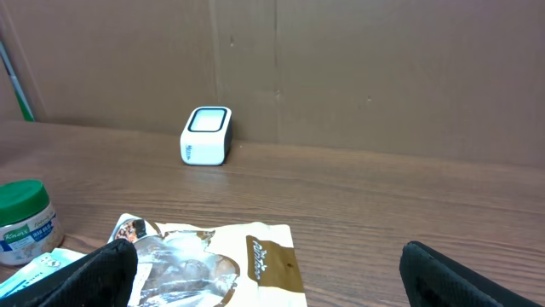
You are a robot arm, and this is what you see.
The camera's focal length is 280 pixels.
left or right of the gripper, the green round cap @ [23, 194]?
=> Left.
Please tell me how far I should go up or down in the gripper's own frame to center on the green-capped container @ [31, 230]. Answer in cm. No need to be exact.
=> You'd move 15 cm down.
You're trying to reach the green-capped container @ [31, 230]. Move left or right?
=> Looks like left.
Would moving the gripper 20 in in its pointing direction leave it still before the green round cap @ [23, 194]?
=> No
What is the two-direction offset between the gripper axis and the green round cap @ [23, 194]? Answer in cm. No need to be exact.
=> The gripper should go 29 cm left and 11 cm down.
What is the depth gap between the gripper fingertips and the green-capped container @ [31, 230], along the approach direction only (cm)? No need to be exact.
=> 18 cm or so.
